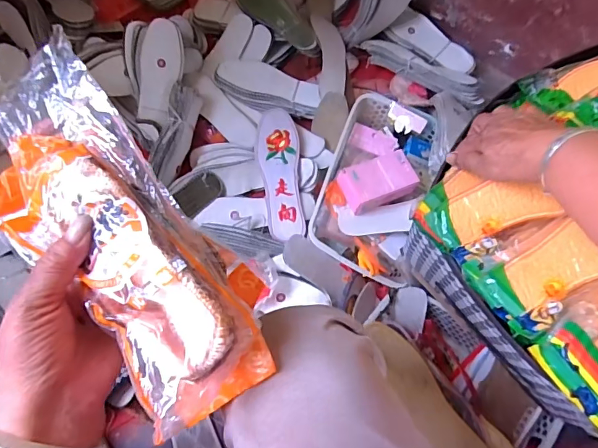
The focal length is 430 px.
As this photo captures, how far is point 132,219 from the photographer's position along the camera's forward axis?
26.0 cm

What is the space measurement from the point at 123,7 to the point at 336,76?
0.502 metres

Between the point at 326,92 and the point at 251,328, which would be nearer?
the point at 251,328

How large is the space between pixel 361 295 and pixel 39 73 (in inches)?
21.98

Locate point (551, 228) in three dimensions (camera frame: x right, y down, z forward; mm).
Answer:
(249, 4, 431)

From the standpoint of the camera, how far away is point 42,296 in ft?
0.825

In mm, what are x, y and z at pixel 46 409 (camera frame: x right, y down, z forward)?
(-143, 105, 247)

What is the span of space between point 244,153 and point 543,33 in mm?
583

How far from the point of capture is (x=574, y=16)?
2.362ft

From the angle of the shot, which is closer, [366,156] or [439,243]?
[439,243]

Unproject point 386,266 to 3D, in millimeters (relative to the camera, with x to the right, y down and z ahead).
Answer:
(138, 66, 688)

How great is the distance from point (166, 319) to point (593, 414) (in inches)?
14.31

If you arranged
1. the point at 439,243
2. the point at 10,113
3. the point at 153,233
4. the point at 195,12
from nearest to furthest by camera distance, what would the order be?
the point at 153,233
the point at 10,113
the point at 439,243
the point at 195,12

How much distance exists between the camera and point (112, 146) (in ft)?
0.950

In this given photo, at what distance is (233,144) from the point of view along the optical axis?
0.812m

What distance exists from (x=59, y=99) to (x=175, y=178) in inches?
19.00

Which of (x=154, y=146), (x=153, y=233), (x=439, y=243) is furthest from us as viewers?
(x=154, y=146)

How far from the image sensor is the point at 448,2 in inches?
32.92

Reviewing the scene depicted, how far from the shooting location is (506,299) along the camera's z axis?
0.408 meters

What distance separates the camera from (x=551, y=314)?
40.1 cm

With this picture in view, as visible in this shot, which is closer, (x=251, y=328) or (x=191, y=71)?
(x=251, y=328)

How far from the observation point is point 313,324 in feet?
1.011

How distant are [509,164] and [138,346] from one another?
0.349 meters
